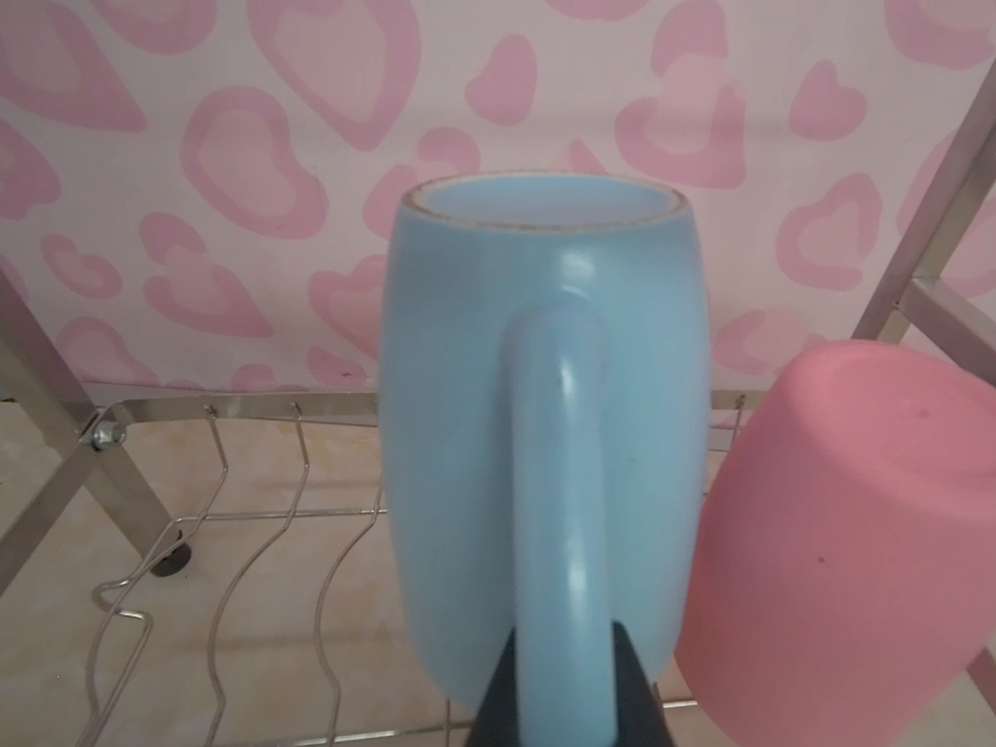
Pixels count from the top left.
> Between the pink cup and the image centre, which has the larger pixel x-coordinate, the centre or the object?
the object
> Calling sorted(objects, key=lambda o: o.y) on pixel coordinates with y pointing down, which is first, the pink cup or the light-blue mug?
the light-blue mug
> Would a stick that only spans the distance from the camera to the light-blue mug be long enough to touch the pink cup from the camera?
no
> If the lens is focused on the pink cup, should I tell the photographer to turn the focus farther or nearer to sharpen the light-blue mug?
nearer
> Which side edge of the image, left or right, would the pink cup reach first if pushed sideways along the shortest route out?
right
